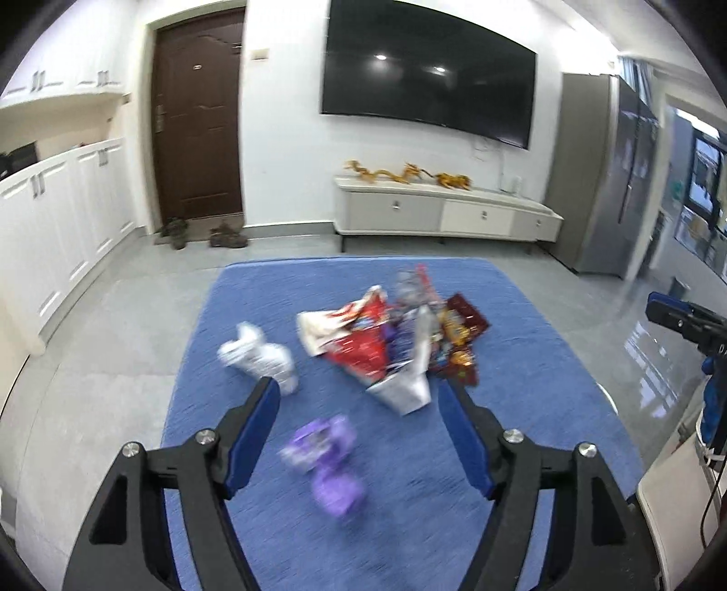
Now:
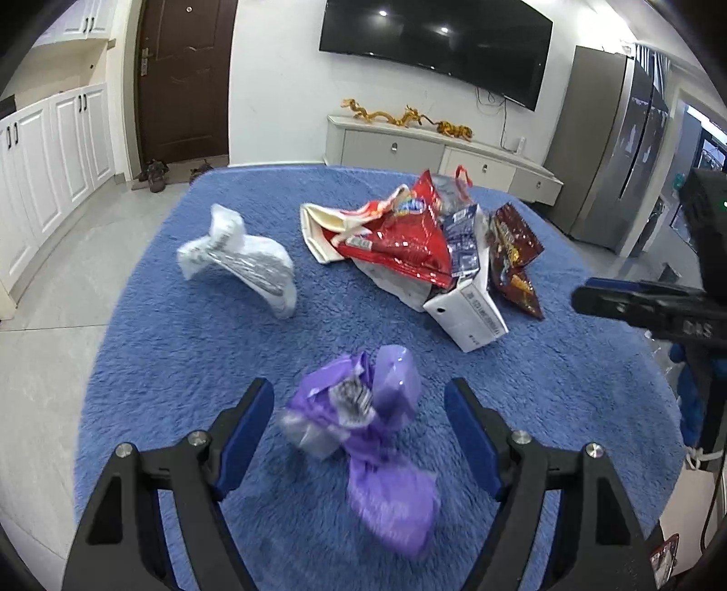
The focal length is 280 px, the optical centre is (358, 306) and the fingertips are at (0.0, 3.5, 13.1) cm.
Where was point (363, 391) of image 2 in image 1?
[324, 441]
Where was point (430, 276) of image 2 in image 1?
[373, 372]
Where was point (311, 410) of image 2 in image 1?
[298, 446]
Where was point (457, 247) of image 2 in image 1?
[401, 344]
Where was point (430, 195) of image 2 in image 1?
[381, 310]
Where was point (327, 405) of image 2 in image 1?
[306, 444]
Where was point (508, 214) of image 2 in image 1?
[456, 302]
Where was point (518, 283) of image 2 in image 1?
[458, 359]
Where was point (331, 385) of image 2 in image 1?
[308, 437]
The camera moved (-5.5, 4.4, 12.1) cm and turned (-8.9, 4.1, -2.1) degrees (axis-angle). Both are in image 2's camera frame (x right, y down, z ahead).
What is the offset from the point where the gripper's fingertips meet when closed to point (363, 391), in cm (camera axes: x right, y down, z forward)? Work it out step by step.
In image 1: (324, 441)
Lens distortion: too large to triangulate
Estimated depth ≈ 11.5 cm
Right of the camera = (x − centre x) × depth ÷ focal length = (363 − 358) × 11.5 ÷ 280 = 0.2 cm
Down from the camera = (y − centre y) × depth ÷ focal length = (391 − 306) × 11.5 ÷ 280 = 3.5 cm
Offset = (right, down, depth) − fingertips = (0.2, 3.5, 11.5) − (0.0, 3.5, 13.1) = (0.2, 0.0, -1.6) cm
Between the fingers? yes
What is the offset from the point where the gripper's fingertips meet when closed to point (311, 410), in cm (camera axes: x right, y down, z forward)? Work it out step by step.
In image 1: (298, 446)
Lens distortion: too large to triangulate
Estimated depth ≈ 11.5 cm
Right of the camera ≈ -2.0 cm
Down from the camera ≈ 4.5 cm
Offset = (right, down, depth) − fingertips = (-2.0, 4.5, 11.5) − (0.0, 3.5, 13.1) = (-2.0, 1.0, -1.6) cm
Between the fingers? maybe
